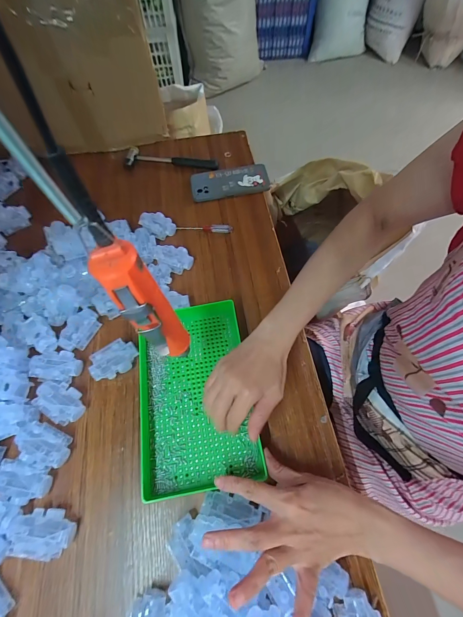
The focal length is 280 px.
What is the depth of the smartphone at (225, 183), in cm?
60.5
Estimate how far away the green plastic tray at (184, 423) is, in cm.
39.4
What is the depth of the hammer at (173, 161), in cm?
64.0
